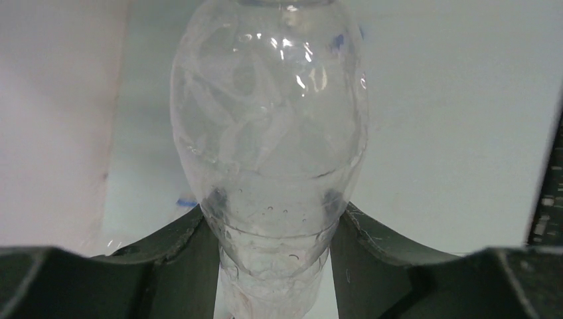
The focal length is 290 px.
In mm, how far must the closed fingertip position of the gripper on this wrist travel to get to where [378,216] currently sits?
229

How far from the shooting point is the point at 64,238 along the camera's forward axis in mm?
589

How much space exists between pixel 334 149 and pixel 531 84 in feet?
0.668

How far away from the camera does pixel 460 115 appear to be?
30.1cm

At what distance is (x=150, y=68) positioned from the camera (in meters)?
0.556

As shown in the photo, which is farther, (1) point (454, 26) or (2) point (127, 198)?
(2) point (127, 198)

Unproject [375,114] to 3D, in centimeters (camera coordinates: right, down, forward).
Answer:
(11.1, -5.5, 34.4)

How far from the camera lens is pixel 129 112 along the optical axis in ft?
1.920

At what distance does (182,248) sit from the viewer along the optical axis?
0.254 ft

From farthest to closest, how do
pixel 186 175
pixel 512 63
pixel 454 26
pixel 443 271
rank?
1. pixel 186 175
2. pixel 454 26
3. pixel 512 63
4. pixel 443 271

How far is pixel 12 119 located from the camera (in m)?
0.485

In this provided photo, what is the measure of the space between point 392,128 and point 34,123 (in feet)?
1.985

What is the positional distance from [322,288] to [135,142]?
0.451 metres

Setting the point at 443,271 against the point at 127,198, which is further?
the point at 127,198

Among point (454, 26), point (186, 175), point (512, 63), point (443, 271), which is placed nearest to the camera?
point (443, 271)

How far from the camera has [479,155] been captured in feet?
0.959

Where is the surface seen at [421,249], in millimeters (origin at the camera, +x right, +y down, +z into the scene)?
(37, 24, 76)

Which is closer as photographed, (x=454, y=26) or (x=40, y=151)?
(x=454, y=26)

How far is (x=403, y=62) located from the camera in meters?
0.329

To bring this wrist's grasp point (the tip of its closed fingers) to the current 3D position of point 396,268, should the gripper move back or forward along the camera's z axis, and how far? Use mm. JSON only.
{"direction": "back", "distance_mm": 87}

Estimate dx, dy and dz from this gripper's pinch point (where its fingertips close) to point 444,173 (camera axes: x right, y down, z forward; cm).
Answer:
(17.7, -0.3, 15.8)

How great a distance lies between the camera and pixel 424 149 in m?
0.317

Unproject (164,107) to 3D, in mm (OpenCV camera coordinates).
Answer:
(-223, -99, 532)

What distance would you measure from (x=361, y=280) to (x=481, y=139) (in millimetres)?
279

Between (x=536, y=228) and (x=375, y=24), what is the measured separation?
0.900 feet

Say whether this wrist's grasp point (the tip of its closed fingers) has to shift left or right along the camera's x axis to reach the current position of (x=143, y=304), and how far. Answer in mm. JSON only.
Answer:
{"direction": "left", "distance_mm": 27}

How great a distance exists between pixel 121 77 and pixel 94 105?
8.0 cm
